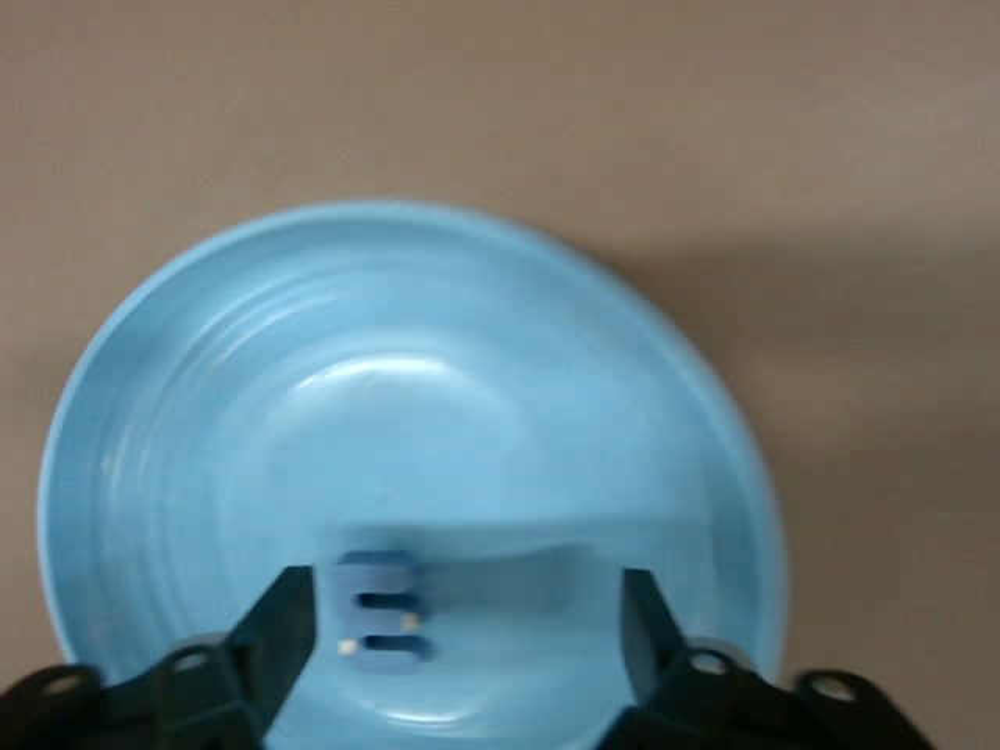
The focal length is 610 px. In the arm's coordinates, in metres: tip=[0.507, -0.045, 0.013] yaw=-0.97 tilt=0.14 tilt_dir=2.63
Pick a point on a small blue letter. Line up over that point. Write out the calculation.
Small blue letter: at (378, 611)
Spot straight below the gripper: (475, 586)
Error right in the image: about -0.028 m
Error up in the image: about -0.007 m
Image right, in the arm's axes = (cos(yaw), sin(yaw)) = (cos(-0.97), sin(-0.97)) = (0.565, -0.825)
Image up, in the arm's axes = (-sin(yaw), cos(yaw)) = (0.825, 0.565)
Move = error right * image right + error up * image up = -0.028 * (0.565, -0.825) + (-0.007) * (0.825, 0.565) = (-0.022, 0.019) m
New position = tip + move = (0.507, -0.045) + (-0.022, 0.019) = (0.485, -0.026) m
Length of the move = sqrt((-0.022)^2 + 0.019^2) = 0.029 m
Already lined up (within 0.02 m)? 0.029 >= 0.02, so no
